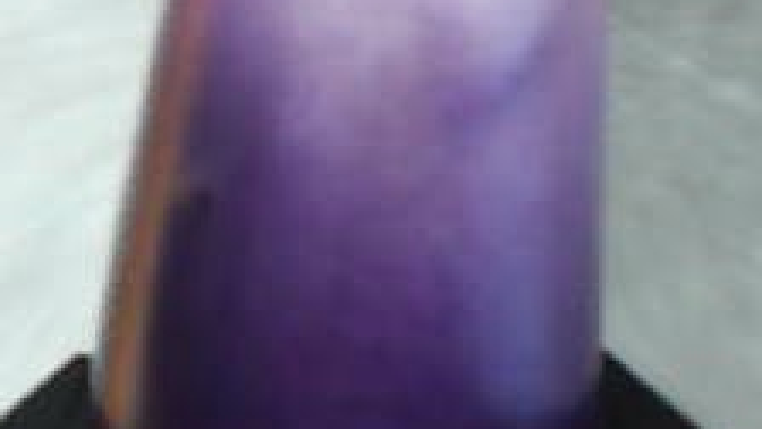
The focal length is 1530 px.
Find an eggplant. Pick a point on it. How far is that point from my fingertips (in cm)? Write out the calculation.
Where the fingertips would meet: at (338, 401), depth: about 12.3 cm
Eggplant: at (348, 359), depth: about 8.4 cm
Ahead = object depth - fingertip depth = 8.4 - 12.3 = -3.9 cm
Right of the fingertips: about 0.0 cm
Down from the fingertips: about -1.2 cm
Distance = sqrt(ahead^2 + right^2 + down^2) = sqrt((-3.9)^2 + 0.0^2 + (-1.2)^2) = 4.1 cm
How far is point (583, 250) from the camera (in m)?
0.096
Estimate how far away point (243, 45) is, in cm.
8.8
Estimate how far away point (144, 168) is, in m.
0.093
